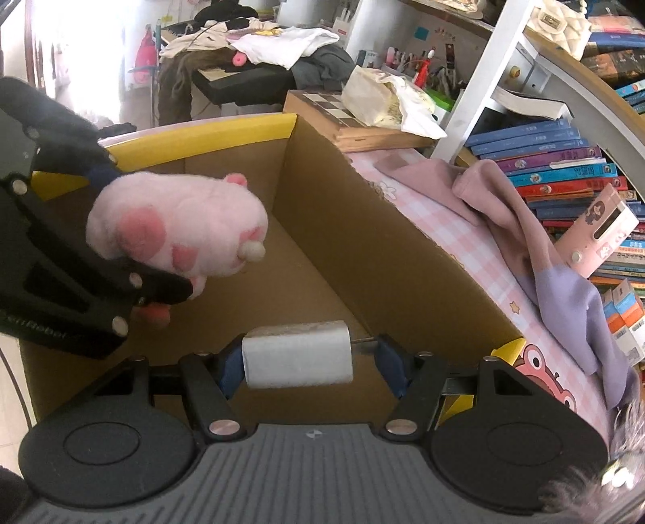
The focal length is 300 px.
viewer distance to point (416,142) (centimeters): 50.1
point (231,146) depth estimate (centimeters): 20.8
point (385,354) camera range (centimeters): 11.5
